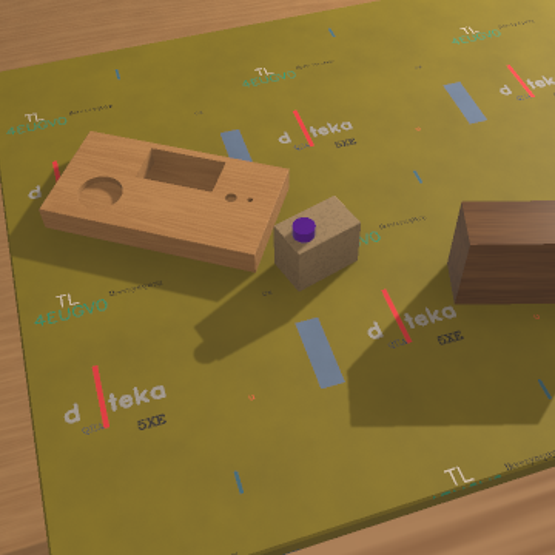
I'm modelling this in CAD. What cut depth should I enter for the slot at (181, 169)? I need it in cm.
1.9
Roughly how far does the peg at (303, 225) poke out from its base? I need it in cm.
1.0
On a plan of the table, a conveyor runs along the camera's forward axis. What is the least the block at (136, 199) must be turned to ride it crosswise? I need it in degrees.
16
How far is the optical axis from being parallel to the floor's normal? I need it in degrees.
38
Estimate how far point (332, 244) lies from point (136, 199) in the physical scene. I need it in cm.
19.0
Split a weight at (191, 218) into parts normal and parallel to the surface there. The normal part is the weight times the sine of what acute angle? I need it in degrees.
90
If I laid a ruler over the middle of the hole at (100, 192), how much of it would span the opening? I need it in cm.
4.2
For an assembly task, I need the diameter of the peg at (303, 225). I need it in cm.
1.9
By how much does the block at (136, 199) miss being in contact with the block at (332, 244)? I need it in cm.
1.3
